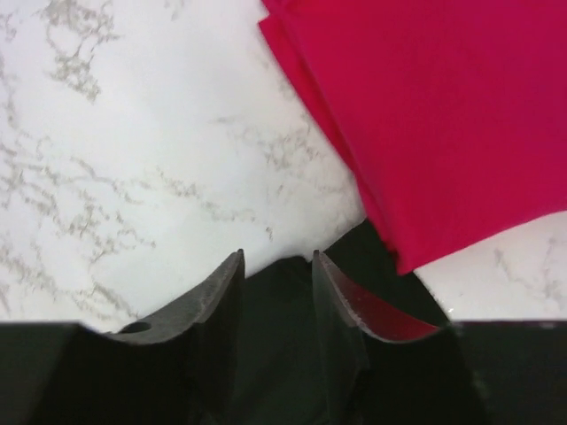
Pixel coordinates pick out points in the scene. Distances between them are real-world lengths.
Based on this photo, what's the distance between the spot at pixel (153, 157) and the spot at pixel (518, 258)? Close to 0.253 m.
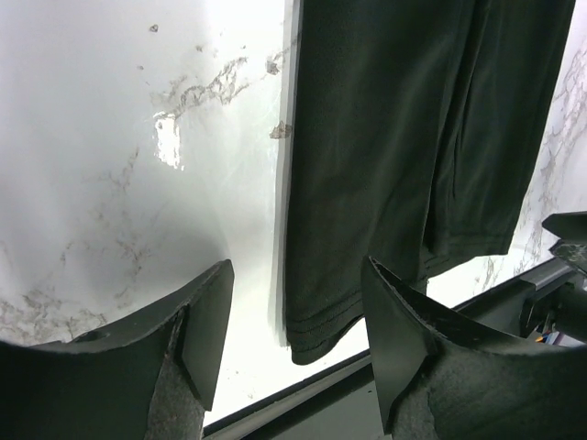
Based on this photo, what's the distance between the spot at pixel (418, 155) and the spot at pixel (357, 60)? Close to 0.065 m.
